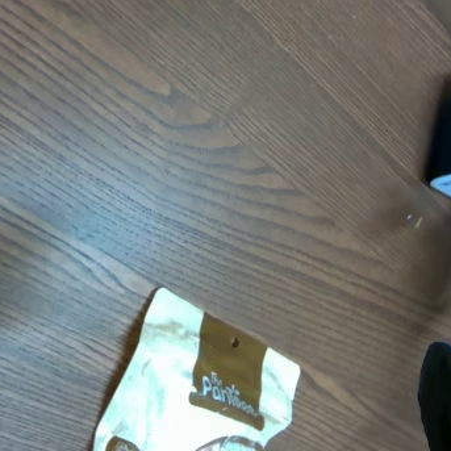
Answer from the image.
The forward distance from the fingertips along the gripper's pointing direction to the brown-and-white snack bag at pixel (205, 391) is 0.14 m.
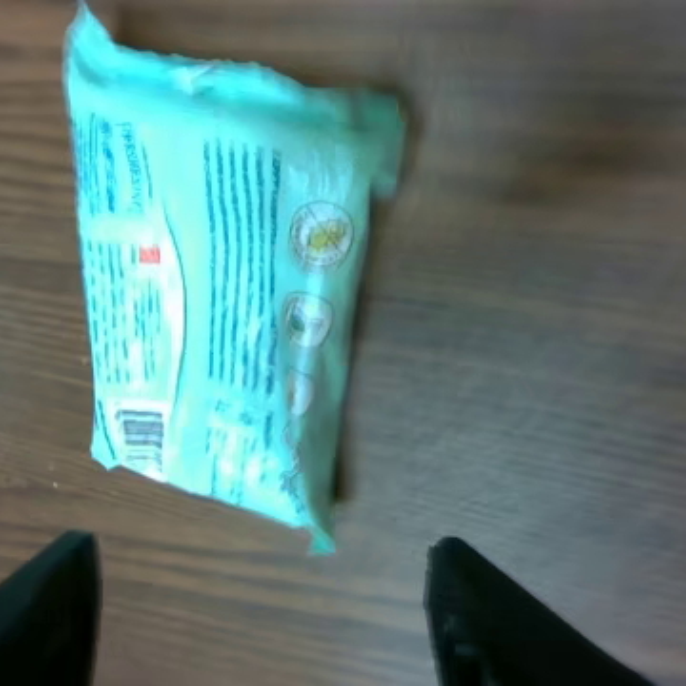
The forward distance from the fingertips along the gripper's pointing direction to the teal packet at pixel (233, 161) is 0.05 m.
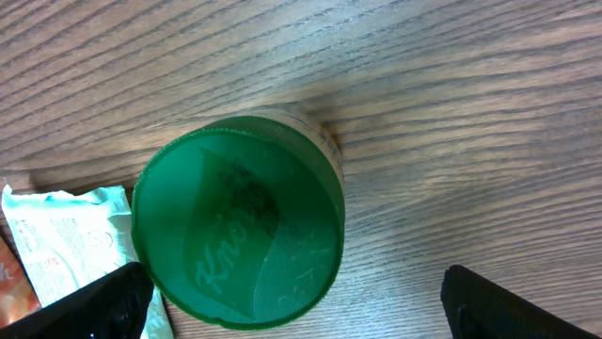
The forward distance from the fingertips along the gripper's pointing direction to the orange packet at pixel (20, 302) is 0.07 m.
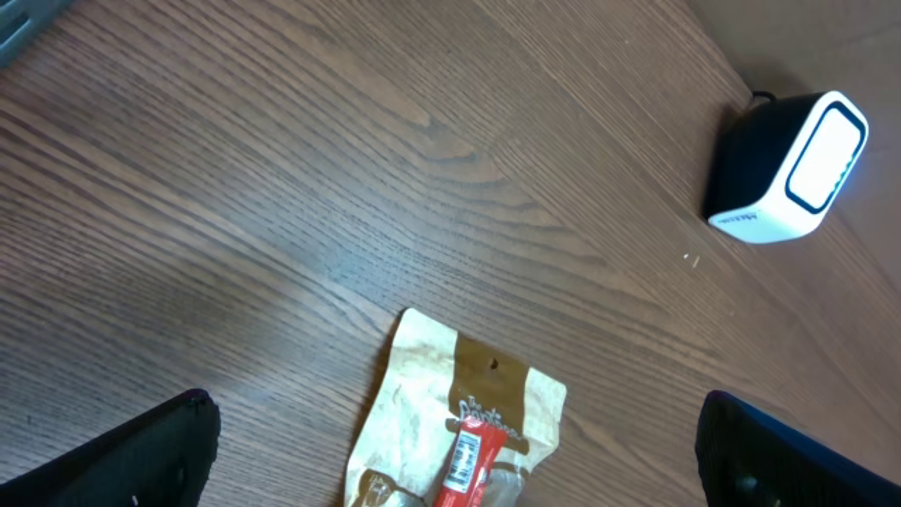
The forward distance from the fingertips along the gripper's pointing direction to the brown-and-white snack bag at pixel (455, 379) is 0.16 m.
